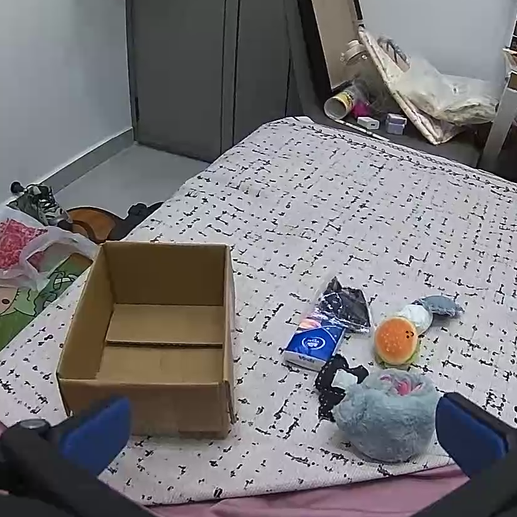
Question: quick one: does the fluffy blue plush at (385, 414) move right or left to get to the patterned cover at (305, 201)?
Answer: left

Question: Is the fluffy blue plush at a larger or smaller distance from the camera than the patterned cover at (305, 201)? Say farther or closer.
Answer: closer

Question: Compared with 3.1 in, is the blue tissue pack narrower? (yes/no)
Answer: yes

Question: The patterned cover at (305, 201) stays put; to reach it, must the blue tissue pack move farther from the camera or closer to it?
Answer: farther

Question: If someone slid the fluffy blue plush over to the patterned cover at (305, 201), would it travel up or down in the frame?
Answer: up

